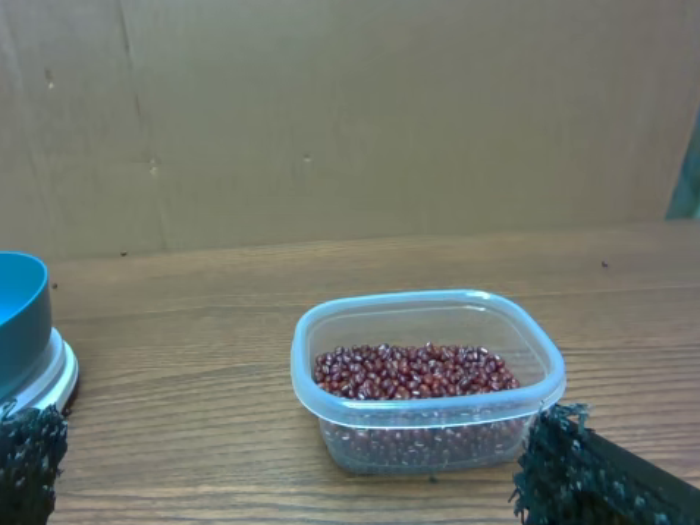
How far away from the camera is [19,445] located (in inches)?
2.94

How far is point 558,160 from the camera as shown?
61.8cm

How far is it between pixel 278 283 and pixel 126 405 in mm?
216

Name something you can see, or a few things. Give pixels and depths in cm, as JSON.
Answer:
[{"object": "tub", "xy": [427, 383], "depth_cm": 31.4}]

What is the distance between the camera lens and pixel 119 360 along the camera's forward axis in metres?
0.41

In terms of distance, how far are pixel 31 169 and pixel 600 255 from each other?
0.69m

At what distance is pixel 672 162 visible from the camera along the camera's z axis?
2.085 feet

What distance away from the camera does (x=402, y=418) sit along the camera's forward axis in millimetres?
253

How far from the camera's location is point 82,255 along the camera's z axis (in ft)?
1.99

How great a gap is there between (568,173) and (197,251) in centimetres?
48.3

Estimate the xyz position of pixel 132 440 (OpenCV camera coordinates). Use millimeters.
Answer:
(-155, 127, 324)

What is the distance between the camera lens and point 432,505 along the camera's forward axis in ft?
0.93

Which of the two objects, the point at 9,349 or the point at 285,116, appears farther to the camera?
the point at 285,116

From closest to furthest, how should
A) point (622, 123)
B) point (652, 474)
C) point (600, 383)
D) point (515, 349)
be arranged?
point (652, 474), point (515, 349), point (600, 383), point (622, 123)

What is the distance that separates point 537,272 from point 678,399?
199mm

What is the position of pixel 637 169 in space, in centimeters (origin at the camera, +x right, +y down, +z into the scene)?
(35.7, -11.7, 63.5)

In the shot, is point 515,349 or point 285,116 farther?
point 285,116

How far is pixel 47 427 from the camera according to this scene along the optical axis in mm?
83
